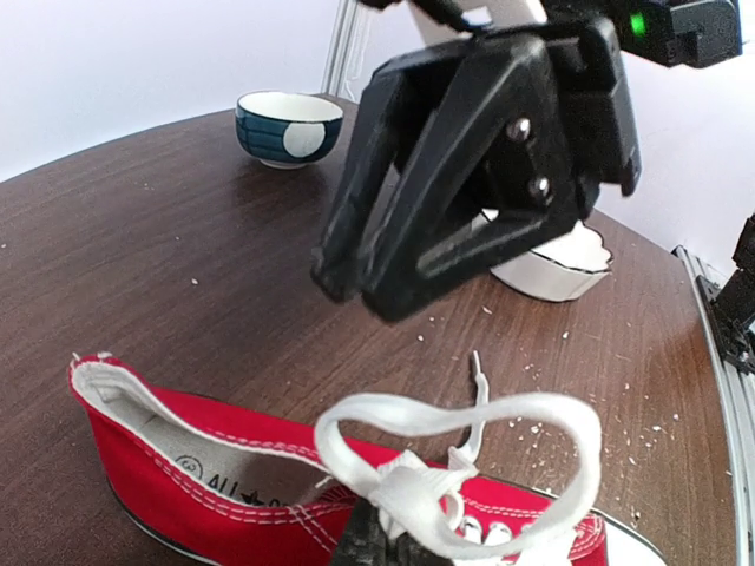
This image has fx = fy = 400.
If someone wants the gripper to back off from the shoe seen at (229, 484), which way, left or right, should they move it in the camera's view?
Right.
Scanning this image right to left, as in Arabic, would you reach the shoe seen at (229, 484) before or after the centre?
After.
